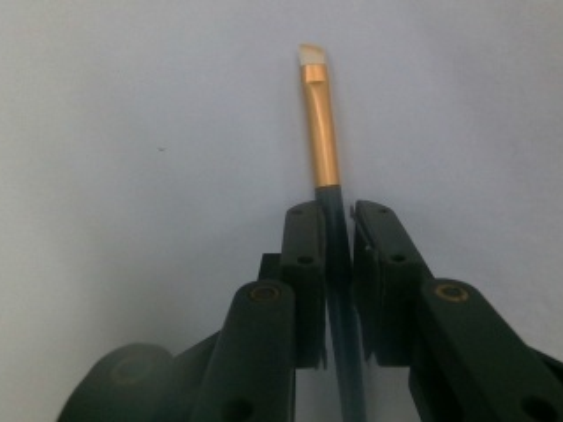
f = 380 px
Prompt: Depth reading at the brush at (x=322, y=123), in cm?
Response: approx. 10.8 centimeters

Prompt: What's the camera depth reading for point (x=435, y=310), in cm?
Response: approx. 6.2 centimeters

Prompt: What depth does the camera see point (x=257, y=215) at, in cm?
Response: approx. 11.3 centimeters

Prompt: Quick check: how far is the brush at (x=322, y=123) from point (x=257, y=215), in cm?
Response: approx. 3.2 centimeters

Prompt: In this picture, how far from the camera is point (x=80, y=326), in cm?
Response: approx. 11.8 centimeters

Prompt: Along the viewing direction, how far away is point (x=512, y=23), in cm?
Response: approx. 10.7 centimeters

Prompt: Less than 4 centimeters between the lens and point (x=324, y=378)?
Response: no

